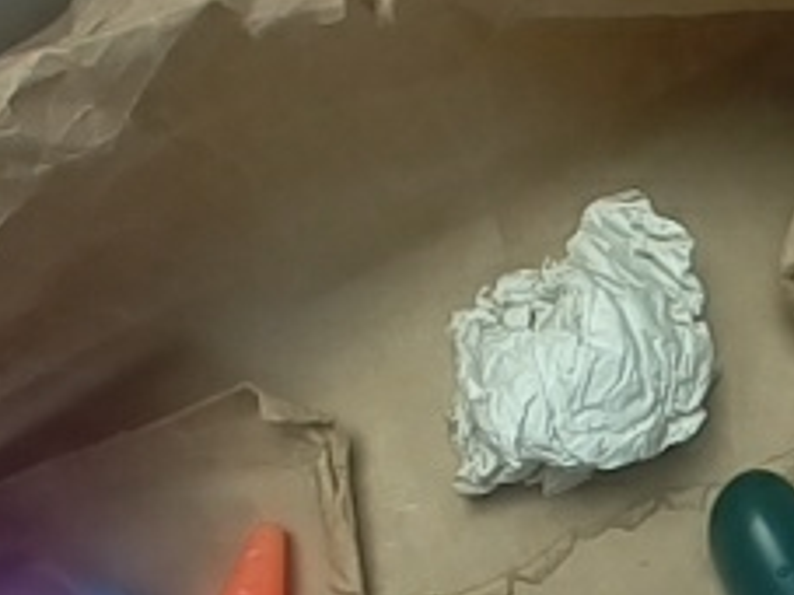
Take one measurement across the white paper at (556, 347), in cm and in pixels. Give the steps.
Real size ≈ 4.8 cm
Edge pixels: (457, 364), (708, 322)
Size in the image = sqrt((708 - 457)^2 + (364 - 322)^2) = 254 px
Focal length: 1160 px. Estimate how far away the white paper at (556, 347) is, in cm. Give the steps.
Depth = focal length * real size / size in the image = 1160 * 4.8 / 254 = 21.9 cm
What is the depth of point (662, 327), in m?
0.21
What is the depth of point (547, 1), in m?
0.20
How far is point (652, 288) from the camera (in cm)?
21.7
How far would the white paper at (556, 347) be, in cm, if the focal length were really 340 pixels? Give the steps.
Depth = focal length * real size / size in the image = 340 * 4.8 / 254 = 6.4 cm
